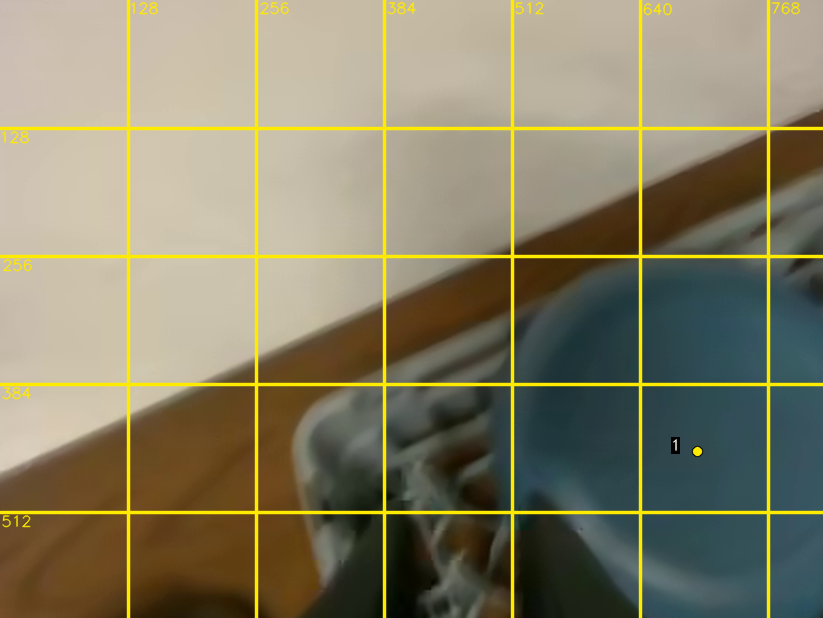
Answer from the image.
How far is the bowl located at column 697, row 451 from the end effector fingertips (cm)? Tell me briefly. Looks like 20.7 cm.
